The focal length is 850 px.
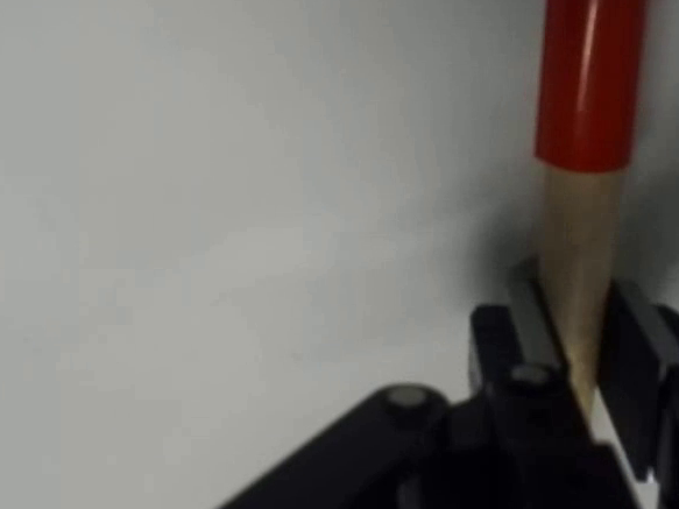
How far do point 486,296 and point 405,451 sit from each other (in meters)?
0.067

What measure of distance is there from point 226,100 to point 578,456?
98mm

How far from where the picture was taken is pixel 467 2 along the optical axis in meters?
0.147

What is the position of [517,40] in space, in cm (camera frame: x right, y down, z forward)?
(3.1, -3.8, 14.7)

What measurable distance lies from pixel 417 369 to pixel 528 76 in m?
0.067

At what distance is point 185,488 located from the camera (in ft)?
0.693

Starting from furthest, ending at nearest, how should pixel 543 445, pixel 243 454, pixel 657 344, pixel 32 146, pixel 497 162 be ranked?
pixel 243 454 → pixel 32 146 → pixel 497 162 → pixel 657 344 → pixel 543 445

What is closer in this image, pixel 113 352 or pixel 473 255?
pixel 473 255

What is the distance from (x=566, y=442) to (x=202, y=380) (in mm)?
108

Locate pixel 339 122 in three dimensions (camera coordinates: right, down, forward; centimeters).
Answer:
(0.0, -2.5, 16.2)

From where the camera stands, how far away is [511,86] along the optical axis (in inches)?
5.94

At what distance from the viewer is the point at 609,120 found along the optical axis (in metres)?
0.137

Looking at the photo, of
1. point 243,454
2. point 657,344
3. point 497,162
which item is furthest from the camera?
point 243,454

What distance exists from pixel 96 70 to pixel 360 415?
0.299 ft

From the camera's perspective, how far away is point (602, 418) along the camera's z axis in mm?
116

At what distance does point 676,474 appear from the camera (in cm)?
12.4

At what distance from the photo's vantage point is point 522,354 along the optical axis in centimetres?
14.1

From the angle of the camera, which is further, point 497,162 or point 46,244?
point 46,244

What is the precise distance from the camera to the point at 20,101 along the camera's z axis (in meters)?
0.175

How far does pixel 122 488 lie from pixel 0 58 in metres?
0.106

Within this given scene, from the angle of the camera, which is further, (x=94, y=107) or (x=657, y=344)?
(x=94, y=107)

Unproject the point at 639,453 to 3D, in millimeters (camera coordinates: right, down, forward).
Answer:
(49, 33, 136)

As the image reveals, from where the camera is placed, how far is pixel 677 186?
0.152 meters
